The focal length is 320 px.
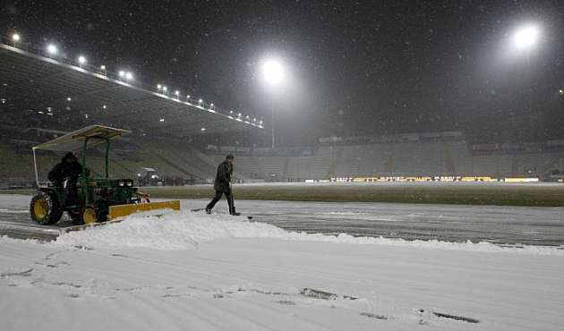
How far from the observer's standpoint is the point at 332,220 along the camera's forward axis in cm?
807

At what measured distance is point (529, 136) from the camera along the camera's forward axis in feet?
151

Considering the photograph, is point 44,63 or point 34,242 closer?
point 34,242

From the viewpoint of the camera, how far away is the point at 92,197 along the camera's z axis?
259 inches

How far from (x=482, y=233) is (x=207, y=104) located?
36.5 meters

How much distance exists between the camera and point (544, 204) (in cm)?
1148

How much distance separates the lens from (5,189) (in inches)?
1022

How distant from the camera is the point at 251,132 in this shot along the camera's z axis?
56594 millimetres

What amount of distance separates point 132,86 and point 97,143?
24517 mm

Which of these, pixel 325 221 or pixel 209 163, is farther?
pixel 209 163

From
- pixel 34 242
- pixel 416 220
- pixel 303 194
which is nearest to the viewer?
pixel 34 242

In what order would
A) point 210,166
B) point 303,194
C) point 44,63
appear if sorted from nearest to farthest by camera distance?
point 303,194 → point 44,63 → point 210,166

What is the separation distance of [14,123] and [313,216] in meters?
38.0

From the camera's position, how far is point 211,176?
46.5m

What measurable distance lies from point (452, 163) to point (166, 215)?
50257 millimetres

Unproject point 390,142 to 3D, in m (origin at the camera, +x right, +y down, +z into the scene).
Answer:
(18.94, -3.97, 55.00)

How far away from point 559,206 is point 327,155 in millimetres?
45799

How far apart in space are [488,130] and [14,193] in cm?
5672

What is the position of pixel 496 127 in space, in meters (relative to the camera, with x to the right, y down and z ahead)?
(32.41, -5.75, 47.75)

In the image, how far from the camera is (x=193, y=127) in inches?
1854

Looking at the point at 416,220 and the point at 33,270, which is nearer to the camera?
the point at 33,270

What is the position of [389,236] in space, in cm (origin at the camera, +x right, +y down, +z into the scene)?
(198, 131, 581)

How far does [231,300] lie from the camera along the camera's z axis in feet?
8.51
